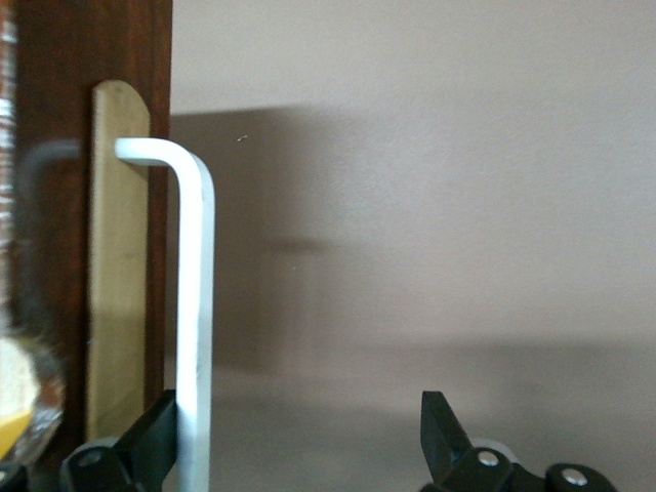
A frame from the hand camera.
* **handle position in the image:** (194, 318)
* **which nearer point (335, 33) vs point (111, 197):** point (111, 197)
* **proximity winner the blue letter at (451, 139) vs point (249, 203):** not in this picture
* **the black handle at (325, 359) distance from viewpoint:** black handle not found
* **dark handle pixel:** no dark handle visible
